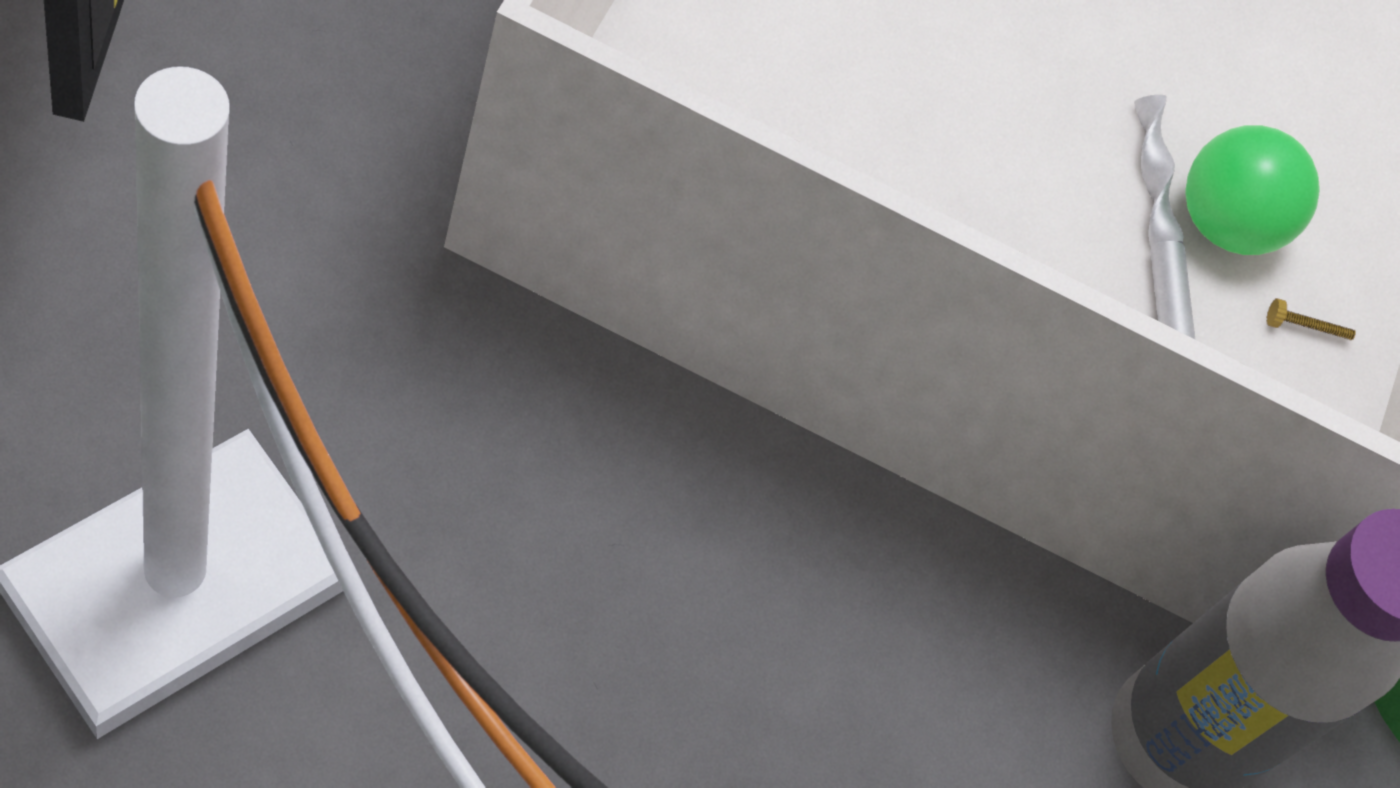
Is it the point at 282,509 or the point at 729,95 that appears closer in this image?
the point at 282,509

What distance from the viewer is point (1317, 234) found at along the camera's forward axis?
0.732 m

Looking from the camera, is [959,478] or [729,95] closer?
[959,478]

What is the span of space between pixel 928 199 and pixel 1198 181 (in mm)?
88

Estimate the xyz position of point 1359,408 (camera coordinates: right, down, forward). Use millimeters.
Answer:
(216, 5, 703)

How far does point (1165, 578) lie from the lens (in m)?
0.642

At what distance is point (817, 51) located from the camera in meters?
0.720

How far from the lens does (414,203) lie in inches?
26.08

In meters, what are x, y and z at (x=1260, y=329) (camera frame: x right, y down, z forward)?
(0.185, -0.021, 0.708)

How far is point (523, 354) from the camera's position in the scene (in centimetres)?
64.7

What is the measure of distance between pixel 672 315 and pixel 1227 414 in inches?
6.54

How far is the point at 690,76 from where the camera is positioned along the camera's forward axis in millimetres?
704

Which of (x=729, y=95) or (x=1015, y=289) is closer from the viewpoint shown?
(x=1015, y=289)

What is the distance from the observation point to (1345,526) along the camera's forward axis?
584 mm

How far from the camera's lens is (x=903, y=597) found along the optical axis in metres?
0.638

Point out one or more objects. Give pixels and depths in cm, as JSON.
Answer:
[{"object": "ball", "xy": [1252, 189], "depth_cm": 68.6}]

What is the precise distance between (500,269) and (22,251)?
0.140 meters

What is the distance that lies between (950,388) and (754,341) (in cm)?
6.1
